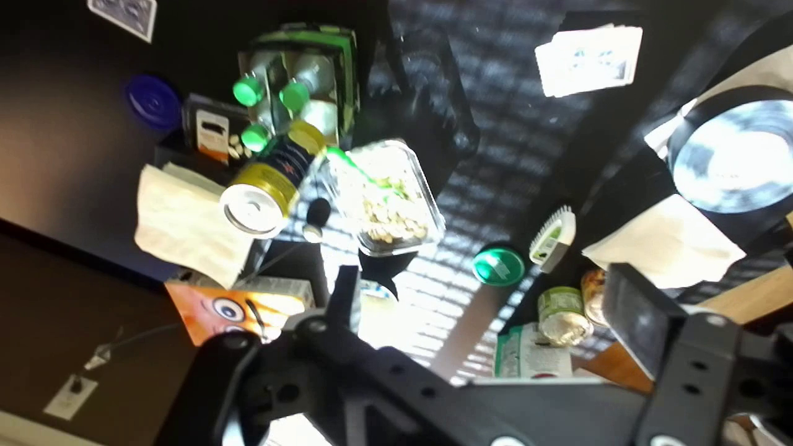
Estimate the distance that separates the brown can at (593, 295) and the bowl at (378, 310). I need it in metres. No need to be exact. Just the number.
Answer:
0.37
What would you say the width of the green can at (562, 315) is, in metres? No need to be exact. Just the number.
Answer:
0.08
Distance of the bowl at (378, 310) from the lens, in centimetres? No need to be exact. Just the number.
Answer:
85
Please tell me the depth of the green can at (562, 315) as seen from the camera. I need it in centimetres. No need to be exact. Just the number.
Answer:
76
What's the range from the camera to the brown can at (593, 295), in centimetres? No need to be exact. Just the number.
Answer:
74
